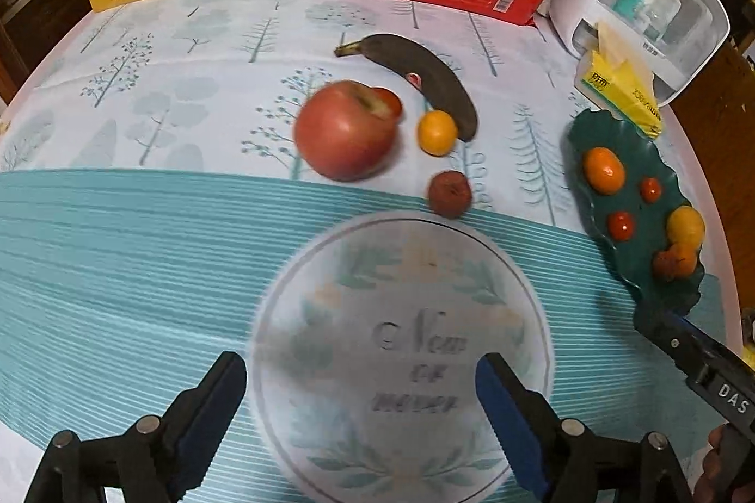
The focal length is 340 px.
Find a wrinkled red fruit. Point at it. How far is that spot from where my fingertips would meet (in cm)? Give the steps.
Where the fingertips would meet: pixel (356, 356), depth ~ 13.1 cm
Wrinkled red fruit: pixel (449, 194), depth ~ 20.5 cm
Forward = object depth - fingertip depth = 20.5 - 13.1 = 7.4 cm
Right of the fingertips ~ 5.9 cm
Down from the fingertips ~ -8.2 cm
Total distance = sqrt(forward**2 + right**2 + down**2) = sqrt(7.4**2 + 5.9**2 + (-8.2)**2) = 12.5 cm
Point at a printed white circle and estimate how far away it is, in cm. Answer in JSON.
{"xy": [403, 362], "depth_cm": 19.1}
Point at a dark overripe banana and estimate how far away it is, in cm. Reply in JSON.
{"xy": [422, 77], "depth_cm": 24.5}
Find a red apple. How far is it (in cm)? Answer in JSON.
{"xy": [345, 131], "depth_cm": 18.0}
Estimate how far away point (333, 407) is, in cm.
17.8
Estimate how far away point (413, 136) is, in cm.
24.7
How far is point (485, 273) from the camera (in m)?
0.217
